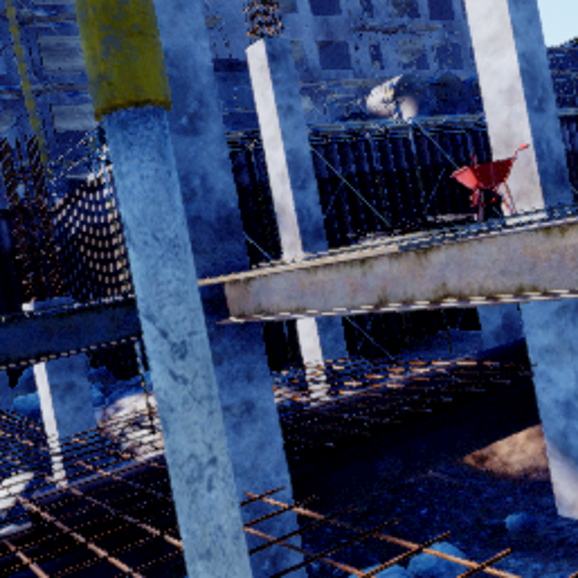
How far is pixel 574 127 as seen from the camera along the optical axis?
26.0m

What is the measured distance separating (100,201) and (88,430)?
10.6 meters

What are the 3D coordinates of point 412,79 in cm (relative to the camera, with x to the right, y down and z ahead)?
(373, -650, 2249)

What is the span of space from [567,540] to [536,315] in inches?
139

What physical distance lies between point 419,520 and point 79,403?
17.7 feet

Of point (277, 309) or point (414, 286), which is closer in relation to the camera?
point (414, 286)

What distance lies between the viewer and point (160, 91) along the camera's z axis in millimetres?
802

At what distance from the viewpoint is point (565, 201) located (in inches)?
369

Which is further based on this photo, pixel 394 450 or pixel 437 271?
pixel 394 450

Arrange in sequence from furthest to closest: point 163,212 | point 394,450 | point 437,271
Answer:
point 394,450 > point 437,271 > point 163,212

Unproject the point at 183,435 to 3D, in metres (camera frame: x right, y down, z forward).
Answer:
(-0.12, 0.16, 0.80)

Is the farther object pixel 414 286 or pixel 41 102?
pixel 41 102

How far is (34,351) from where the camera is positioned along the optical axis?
5.64m

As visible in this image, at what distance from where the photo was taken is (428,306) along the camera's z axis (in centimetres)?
428

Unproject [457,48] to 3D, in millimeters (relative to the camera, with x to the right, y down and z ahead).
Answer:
(13483, -19688, 59509)

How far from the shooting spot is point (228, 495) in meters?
0.82

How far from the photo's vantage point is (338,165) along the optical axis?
774 inches

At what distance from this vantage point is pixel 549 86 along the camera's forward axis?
9381 mm

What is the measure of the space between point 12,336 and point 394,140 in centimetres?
1701

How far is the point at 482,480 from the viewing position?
42.4 ft

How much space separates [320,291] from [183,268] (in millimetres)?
4506

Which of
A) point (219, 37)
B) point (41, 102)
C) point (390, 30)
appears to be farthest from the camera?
point (390, 30)

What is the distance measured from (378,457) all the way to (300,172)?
5642 mm
